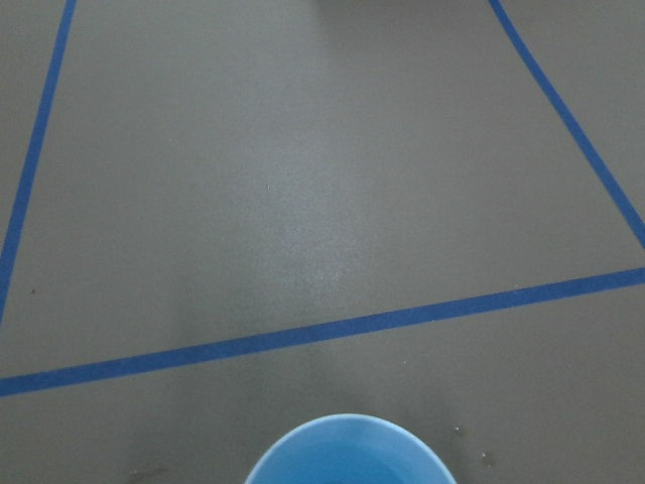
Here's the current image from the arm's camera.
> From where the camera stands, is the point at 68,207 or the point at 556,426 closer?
the point at 556,426
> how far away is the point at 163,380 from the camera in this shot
0.247 metres
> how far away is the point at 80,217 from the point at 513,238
0.279 metres
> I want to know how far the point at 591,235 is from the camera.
0.293 metres
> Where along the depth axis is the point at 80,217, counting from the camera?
0.304 metres
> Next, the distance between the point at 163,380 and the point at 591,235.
0.270 metres
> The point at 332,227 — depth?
0.298 metres
